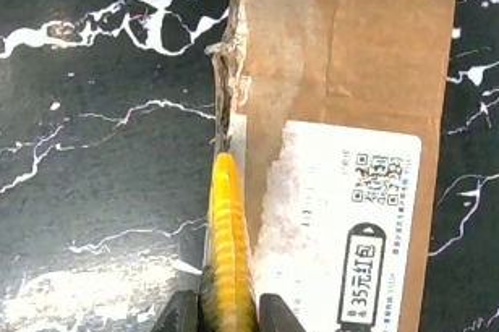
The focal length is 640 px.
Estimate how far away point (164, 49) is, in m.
0.27
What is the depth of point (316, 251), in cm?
20.8
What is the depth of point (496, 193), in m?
0.28
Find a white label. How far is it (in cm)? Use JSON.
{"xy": [332, 245], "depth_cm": 20.8}
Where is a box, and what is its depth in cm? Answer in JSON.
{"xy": [332, 55], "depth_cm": 20.5}
